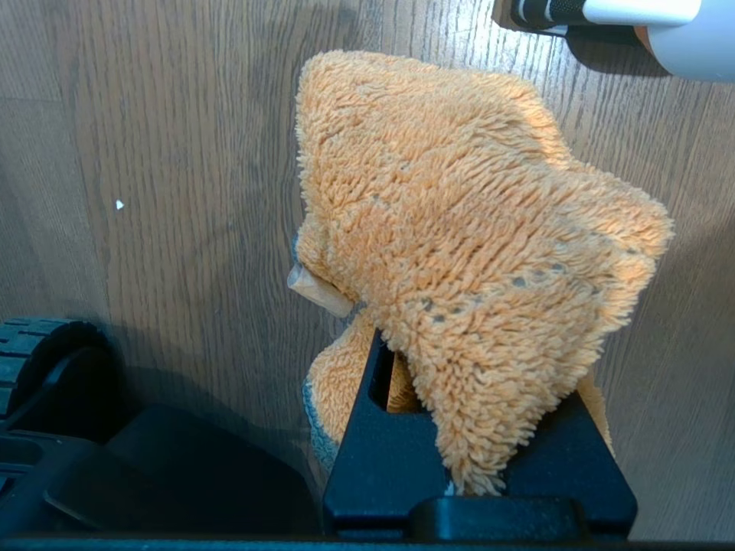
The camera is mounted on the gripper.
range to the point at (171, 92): 397 millimeters.
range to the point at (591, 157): 381 millimeters.
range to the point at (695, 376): 464 millimeters.
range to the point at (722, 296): 425 millimeters.
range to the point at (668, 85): 356 millimeters.
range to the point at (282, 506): 492 millimeters.
